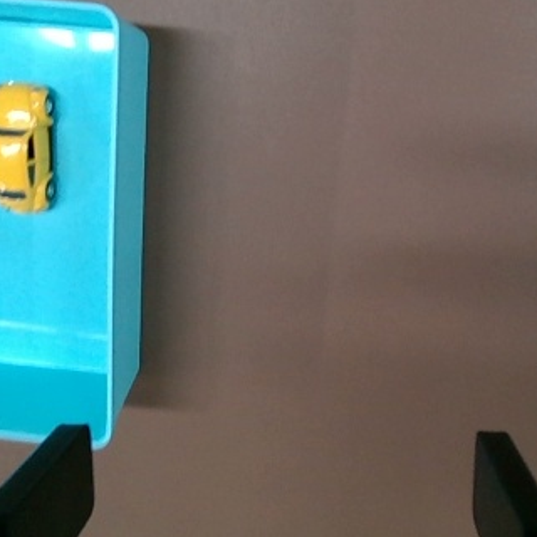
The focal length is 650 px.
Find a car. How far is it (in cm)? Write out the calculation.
Pixel: (20, 173)
Opposite edges: (17, 81), (20, 212)
Apparent size = sqrt((20 - 17)**2 + (212 - 81)**2) = 131 px
True size ~ 10.4 cm
Depth = focal length * true size / apparent size = 650 * 10.4 / 131 = 51.6 cm
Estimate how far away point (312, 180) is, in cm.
54.3
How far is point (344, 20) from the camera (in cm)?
51.5
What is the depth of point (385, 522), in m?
0.612
